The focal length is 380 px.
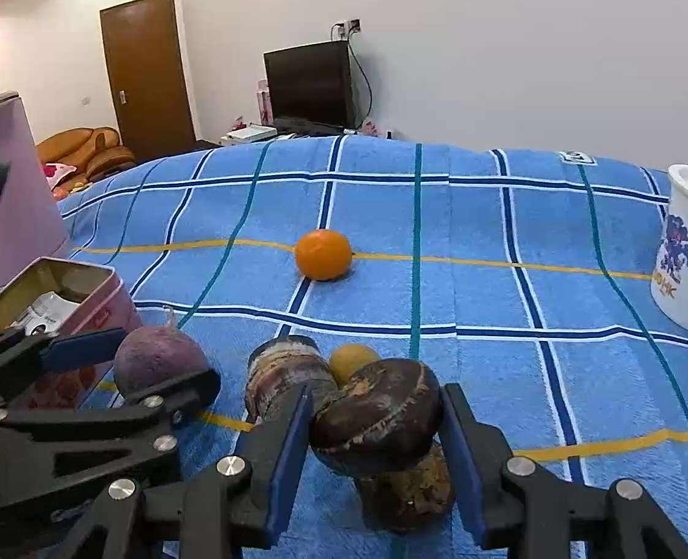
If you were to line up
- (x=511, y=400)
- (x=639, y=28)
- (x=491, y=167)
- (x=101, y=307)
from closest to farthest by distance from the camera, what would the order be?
(x=511, y=400) → (x=101, y=307) → (x=491, y=167) → (x=639, y=28)

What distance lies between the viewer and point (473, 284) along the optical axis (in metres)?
0.24

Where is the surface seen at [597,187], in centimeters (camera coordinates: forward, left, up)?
(26.6, -21.7, 8.4)

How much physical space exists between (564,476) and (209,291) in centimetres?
25.5

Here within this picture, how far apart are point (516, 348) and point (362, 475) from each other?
0.438ft

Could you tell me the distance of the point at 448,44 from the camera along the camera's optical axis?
3.944ft

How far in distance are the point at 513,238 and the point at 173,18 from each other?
466.5cm

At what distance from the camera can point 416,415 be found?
0.10 metres

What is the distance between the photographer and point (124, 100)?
333.4 cm

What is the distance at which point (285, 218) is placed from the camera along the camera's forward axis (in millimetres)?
325

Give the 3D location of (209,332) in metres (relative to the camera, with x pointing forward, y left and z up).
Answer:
(0.231, 0.087, -0.033)

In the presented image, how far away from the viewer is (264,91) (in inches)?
88.20

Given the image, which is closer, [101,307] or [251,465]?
[251,465]

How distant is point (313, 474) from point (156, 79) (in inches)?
181.12

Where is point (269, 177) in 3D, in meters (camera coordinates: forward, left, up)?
(0.350, 0.073, 0.099)

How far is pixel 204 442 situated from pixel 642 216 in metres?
0.36

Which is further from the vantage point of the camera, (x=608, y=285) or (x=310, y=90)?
(x=310, y=90)

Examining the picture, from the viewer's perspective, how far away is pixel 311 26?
5.756 feet

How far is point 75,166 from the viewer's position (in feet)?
9.11

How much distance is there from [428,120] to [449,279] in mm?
1406

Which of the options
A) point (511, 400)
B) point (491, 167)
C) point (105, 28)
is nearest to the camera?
point (511, 400)

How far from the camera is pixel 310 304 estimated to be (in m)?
0.25

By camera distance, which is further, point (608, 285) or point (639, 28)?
point (639, 28)
